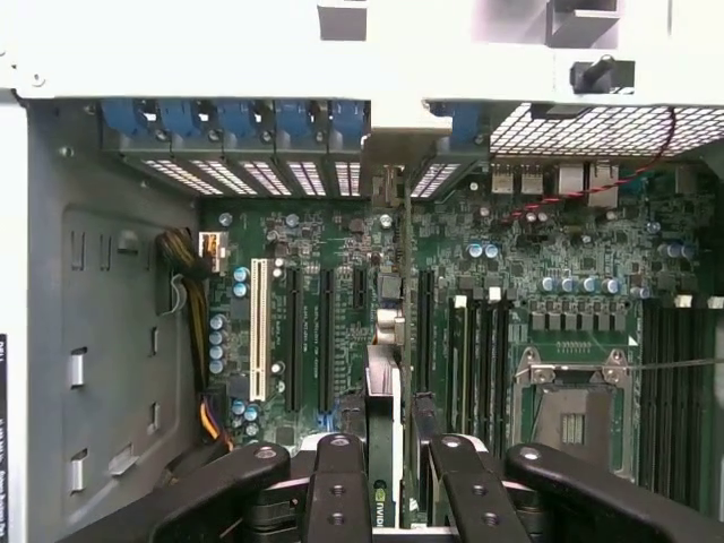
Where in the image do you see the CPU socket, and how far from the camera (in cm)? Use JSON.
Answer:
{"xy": [571, 407], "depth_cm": 28.0}

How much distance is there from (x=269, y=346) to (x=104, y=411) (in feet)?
0.355

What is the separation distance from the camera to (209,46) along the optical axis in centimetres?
12.8

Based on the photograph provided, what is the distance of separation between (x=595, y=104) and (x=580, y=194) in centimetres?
10.7

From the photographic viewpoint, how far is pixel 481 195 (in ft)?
0.912

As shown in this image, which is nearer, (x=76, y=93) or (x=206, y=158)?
(x=76, y=93)

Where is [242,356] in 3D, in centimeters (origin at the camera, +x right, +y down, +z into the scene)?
(-7.4, 5.0, 27.9)

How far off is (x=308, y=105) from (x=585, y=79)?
0.090m

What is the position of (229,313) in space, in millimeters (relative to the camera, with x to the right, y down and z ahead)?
(-82, 23, 278)

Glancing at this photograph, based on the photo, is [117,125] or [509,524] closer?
[509,524]

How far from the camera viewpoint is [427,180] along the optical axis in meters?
0.222

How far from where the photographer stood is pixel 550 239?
0.281 m

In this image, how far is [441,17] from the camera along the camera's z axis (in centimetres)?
29.4

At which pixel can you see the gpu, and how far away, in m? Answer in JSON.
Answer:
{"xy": [386, 380], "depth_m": 0.147}

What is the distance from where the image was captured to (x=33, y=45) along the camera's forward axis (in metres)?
0.128

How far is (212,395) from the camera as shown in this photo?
0.261 metres

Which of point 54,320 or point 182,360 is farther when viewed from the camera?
point 182,360

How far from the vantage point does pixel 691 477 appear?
27.9 centimetres

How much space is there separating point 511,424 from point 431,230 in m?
0.133
